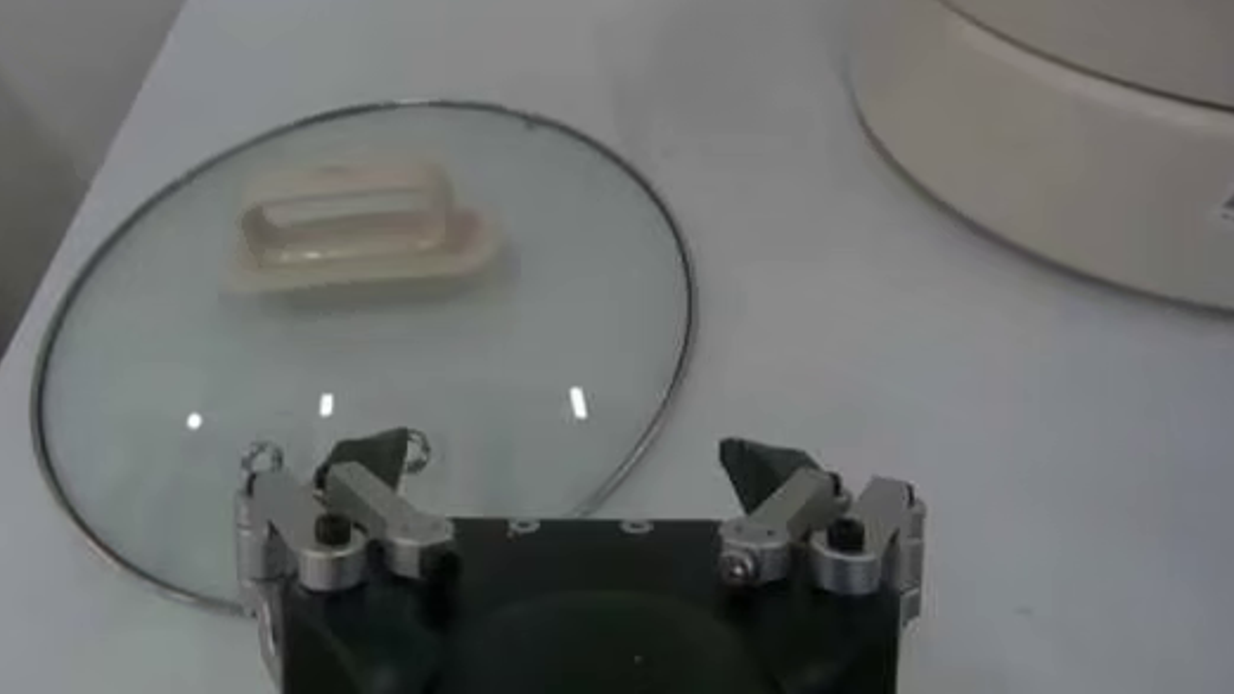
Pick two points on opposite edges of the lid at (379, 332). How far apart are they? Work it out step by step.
Real size: about 28.1 cm
Edges: (33, 427), (682, 251)
Apparent size = sqrt((682 - 33)^2 + (427 - 251)^2) = 672 px
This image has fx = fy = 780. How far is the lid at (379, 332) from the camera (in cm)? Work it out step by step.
Distance from the camera = focal length * real size / apparent size = 780 * 28.1 / 672 = 32.6 cm
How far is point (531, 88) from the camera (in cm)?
45.7
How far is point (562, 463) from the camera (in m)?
0.284
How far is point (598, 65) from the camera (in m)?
0.469
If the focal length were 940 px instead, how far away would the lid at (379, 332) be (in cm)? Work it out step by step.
Distance from the camera = focal length * real size / apparent size = 940 * 28.1 / 672 = 39.3 cm
